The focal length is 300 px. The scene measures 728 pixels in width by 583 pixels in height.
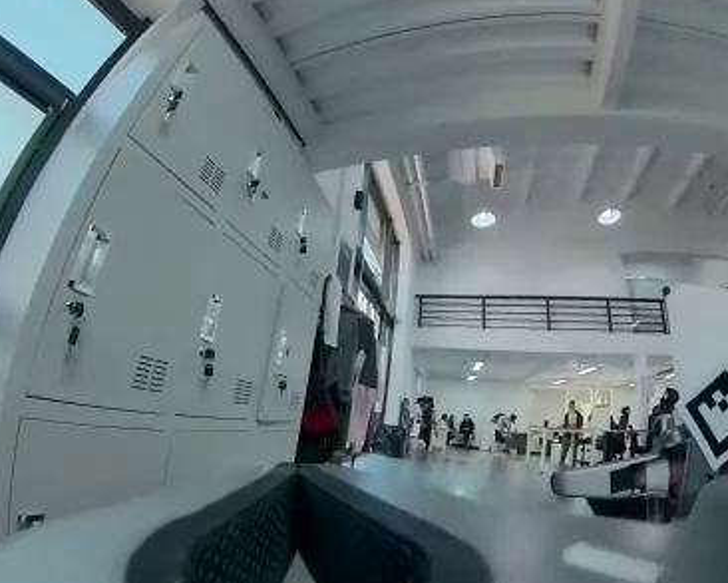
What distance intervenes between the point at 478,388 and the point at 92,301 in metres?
7.858

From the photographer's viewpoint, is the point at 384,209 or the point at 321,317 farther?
the point at 384,209

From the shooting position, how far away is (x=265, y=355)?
778 millimetres

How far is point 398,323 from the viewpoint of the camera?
21.296 feet

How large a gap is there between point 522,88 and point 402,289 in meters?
5.324

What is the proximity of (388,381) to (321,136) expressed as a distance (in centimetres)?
500.2

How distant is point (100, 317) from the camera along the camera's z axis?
1.110 ft

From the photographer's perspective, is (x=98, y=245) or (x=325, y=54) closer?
(x=98, y=245)

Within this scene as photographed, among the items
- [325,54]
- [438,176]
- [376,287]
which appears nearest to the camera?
[325,54]

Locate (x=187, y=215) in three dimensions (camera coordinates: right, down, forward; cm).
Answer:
(-33.8, -15.7, 52.0)

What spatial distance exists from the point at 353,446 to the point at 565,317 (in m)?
6.586

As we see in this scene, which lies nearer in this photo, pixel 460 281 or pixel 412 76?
pixel 412 76

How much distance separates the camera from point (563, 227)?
7.277 m

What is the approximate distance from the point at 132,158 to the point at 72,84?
38.75 inches

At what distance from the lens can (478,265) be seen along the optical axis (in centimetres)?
755.6

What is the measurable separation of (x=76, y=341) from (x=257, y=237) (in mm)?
530

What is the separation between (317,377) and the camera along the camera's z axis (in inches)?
60.91

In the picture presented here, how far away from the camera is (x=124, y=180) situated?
0.379 m

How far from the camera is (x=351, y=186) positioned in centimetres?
298.1

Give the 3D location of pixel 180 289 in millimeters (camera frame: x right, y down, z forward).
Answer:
(-345, -9, 500)

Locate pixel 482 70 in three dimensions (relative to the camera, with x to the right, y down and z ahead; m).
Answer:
(0.750, -1.293, 1.599)

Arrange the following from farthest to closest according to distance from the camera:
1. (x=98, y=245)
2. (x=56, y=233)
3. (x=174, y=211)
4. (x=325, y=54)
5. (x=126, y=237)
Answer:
(x=325, y=54)
(x=174, y=211)
(x=126, y=237)
(x=98, y=245)
(x=56, y=233)

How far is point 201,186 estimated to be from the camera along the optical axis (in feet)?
1.827
